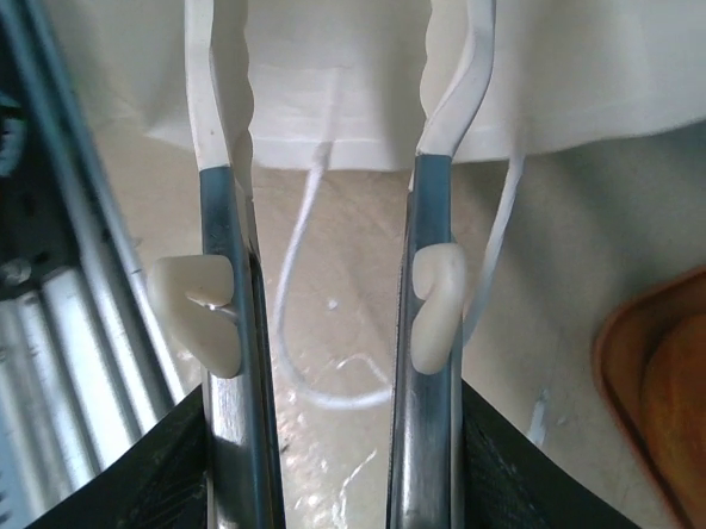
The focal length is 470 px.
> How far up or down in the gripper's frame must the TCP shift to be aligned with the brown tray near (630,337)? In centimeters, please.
5.8 cm down.
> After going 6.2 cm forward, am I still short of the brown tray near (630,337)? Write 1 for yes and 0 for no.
1
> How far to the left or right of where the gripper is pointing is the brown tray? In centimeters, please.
13.1 cm to the right.
